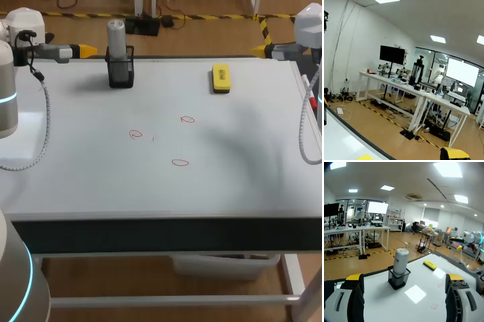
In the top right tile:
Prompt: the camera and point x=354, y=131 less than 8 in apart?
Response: No.

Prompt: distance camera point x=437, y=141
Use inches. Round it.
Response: It's about 72 in away.

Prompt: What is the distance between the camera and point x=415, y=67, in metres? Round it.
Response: It's roughly 4.31 m from the lens.

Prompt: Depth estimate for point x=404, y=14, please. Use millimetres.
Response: It's 3159 mm away.

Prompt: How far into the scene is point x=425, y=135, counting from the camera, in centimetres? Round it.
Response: I'd estimate 195 cm.

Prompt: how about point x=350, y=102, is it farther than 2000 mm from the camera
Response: Yes.

